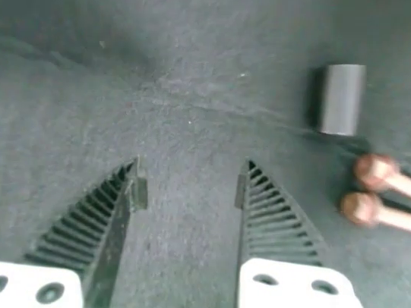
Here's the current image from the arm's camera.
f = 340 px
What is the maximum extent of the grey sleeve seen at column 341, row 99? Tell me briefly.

My estimate is 3.3 cm.

